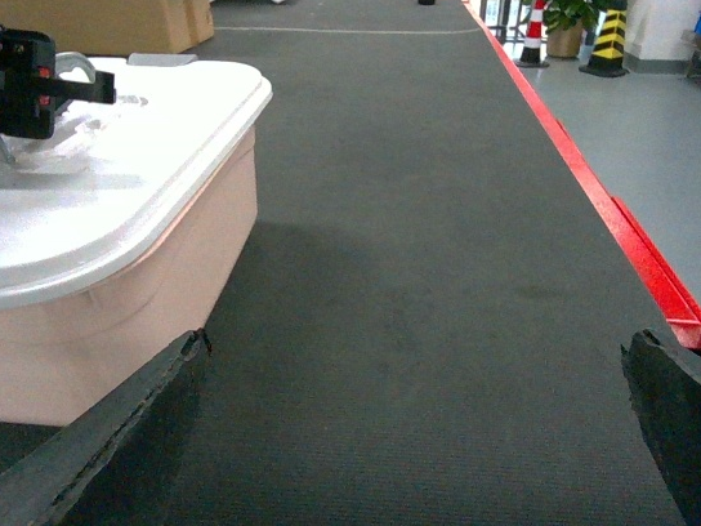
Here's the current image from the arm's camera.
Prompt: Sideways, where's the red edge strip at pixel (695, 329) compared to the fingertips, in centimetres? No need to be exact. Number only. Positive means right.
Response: +26

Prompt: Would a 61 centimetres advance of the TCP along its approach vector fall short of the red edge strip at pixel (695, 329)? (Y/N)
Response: N.

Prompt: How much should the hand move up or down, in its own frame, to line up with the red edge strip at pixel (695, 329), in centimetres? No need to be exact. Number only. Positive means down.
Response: +22

